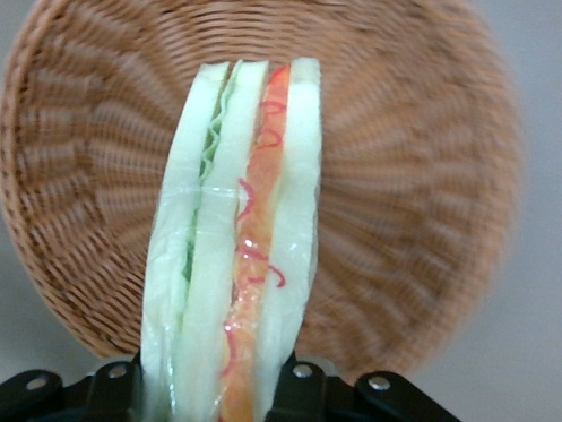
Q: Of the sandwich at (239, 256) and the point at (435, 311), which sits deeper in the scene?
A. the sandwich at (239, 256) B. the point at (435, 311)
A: B. the point at (435, 311)
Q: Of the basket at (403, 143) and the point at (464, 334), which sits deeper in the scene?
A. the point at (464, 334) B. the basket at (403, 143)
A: A. the point at (464, 334)
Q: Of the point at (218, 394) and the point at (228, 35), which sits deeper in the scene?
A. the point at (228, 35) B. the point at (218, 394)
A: A. the point at (228, 35)
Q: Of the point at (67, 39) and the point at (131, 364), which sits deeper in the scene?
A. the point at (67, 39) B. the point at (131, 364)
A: A. the point at (67, 39)
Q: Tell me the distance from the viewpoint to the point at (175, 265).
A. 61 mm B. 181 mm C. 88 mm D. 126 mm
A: D. 126 mm
